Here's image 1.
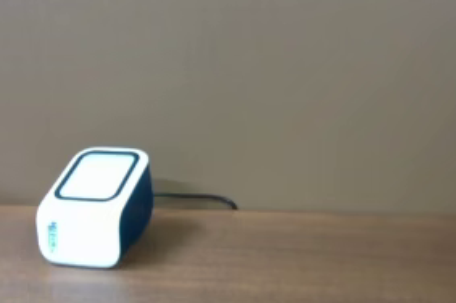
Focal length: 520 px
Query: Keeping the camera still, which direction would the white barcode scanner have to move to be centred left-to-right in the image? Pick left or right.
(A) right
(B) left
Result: A
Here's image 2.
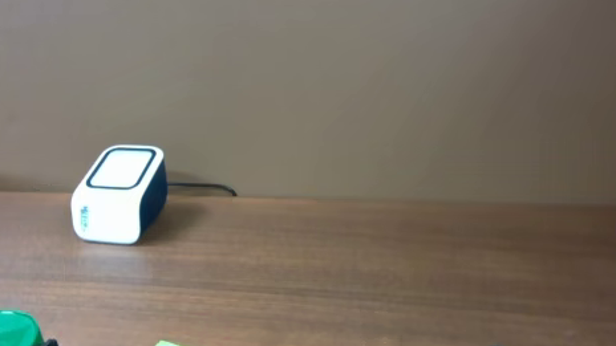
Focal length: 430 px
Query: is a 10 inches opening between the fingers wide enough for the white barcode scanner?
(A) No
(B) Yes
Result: B
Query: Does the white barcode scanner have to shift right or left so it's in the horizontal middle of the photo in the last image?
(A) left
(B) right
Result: B
